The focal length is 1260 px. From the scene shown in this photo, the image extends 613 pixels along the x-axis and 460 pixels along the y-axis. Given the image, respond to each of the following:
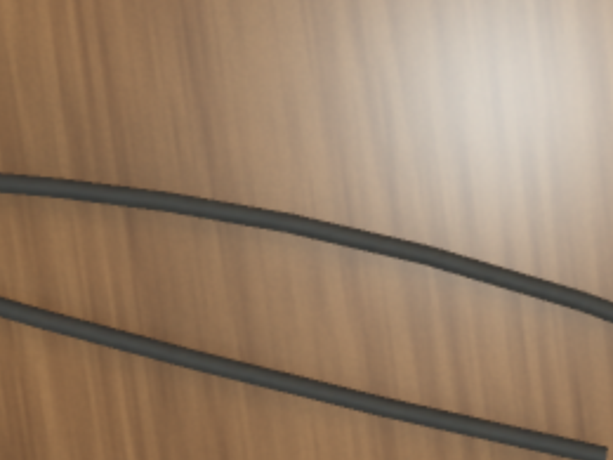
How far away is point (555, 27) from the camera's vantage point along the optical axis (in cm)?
19.5

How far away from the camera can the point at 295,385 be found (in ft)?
0.68

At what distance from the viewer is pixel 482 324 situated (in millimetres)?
205

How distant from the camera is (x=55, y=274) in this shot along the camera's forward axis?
0.707ft

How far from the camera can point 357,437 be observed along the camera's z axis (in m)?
0.21

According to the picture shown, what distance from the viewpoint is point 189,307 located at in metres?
0.21
